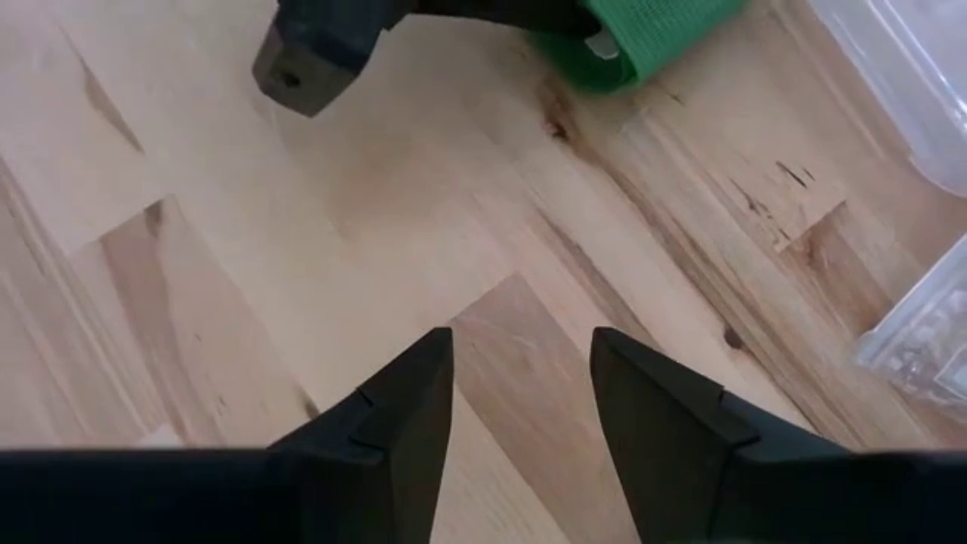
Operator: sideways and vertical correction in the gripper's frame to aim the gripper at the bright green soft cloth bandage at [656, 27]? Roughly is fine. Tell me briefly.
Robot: You'd move 5 centimeters to the right and 8 centimeters up.
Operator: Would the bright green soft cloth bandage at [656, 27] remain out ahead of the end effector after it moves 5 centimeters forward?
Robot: yes
